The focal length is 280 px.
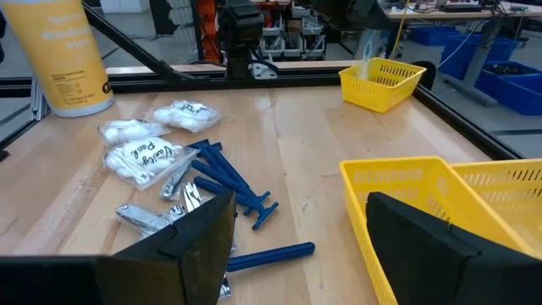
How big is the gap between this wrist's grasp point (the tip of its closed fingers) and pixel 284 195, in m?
0.224

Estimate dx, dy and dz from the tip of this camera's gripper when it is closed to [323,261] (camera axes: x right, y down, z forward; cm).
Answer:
(3.8, 8.3, 14.9)

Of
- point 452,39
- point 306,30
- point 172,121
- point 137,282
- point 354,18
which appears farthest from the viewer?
point 452,39

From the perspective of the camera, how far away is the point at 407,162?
29.1 cm

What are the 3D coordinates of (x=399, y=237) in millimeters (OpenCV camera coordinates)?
(38, 25, 81)

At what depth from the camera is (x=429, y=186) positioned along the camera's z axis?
29.7cm

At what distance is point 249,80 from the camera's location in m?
0.599

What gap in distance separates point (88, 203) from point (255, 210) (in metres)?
0.198

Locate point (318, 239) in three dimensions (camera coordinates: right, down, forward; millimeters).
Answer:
(48, 87, 279)

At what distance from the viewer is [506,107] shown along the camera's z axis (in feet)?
7.949

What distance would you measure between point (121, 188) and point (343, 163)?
0.891 feet

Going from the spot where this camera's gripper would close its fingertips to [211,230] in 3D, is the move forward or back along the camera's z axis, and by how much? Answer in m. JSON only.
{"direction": "back", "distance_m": 0.034}

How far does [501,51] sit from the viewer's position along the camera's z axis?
275.9cm

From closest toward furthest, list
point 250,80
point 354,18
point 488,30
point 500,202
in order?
1. point 500,202
2. point 354,18
3. point 250,80
4. point 488,30

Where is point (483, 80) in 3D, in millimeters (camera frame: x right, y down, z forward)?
(2029, -700, 2607)

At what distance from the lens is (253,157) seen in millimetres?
396

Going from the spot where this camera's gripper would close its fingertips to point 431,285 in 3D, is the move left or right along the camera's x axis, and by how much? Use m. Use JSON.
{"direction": "right", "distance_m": 0.029}

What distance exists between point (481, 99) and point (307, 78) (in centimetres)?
269.2

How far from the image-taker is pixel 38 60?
43.9 cm

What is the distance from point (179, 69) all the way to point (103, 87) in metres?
0.219

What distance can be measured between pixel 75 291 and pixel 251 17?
1.894ft

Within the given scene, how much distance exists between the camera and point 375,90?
485 mm

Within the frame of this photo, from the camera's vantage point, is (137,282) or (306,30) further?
(306,30)

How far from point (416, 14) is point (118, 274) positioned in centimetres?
246.0

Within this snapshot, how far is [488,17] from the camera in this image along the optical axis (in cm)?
204.0

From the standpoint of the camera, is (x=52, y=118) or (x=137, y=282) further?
(x=52, y=118)

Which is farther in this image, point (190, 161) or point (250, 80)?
point (250, 80)
